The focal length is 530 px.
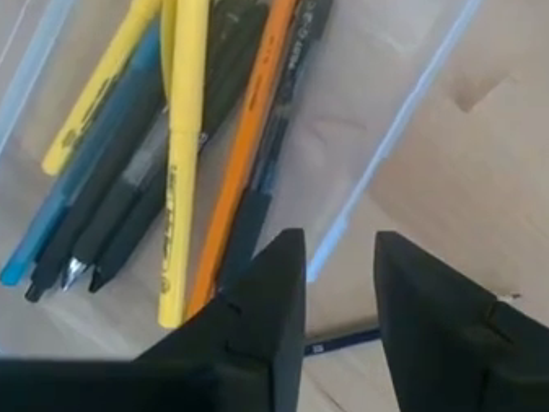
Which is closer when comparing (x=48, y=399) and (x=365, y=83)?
(x=48, y=399)

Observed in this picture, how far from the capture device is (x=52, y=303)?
9.07 inches

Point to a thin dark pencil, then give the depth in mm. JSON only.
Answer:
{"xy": [328, 346], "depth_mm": 206}

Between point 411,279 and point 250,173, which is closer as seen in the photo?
point 411,279

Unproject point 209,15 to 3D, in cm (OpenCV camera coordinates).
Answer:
(-2.4, -7.0, 18.9)

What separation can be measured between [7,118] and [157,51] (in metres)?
0.077

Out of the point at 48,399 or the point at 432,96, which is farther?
the point at 432,96

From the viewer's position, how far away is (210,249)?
0.629 feet

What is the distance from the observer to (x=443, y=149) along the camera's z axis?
190 millimetres

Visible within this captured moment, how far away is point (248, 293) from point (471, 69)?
5.69 inches

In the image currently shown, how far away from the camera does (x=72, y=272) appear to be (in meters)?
0.214

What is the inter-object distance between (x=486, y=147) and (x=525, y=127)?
0.015 meters

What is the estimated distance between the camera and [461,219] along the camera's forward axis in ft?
0.630

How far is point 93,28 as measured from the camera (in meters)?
0.210

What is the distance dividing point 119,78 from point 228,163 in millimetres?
57

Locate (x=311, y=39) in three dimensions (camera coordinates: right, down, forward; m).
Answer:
(0.013, -0.058, 0.179)

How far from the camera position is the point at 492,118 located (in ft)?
0.607

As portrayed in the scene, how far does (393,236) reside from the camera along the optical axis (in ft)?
0.338
